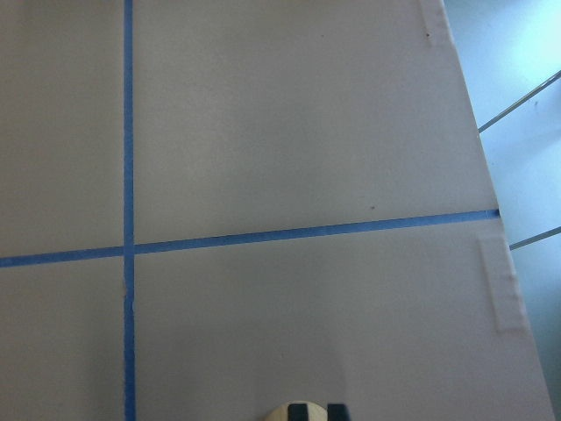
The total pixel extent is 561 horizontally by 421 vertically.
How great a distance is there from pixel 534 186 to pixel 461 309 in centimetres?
123.7

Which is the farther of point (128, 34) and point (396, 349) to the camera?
point (128, 34)

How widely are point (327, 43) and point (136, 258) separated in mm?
338

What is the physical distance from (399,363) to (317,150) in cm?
23.8

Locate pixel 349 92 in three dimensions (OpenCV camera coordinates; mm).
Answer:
(80, -139, 482)

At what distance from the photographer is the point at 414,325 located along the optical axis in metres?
0.410

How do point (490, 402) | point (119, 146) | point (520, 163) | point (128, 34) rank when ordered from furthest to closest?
point (520, 163), point (128, 34), point (119, 146), point (490, 402)

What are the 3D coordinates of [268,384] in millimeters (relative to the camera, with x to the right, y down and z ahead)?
(-12, 167, 385)

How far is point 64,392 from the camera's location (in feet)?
1.222

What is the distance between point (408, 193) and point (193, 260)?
0.803 ft

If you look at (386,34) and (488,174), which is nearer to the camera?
(488,174)

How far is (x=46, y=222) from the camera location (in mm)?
416

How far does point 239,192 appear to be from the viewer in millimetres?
438

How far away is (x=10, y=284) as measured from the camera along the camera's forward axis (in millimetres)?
396

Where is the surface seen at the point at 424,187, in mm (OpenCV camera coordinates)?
(160, -25, 453)

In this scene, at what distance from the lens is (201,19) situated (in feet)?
1.636

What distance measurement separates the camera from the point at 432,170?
0.460 m

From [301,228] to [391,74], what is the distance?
22.3 cm

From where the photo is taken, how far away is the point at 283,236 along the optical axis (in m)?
0.427

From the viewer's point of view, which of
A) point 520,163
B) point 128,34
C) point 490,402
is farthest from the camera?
point 520,163

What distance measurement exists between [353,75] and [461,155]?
15.8 centimetres

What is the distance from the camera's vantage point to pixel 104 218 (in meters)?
0.421

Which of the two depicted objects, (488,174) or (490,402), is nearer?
(490,402)
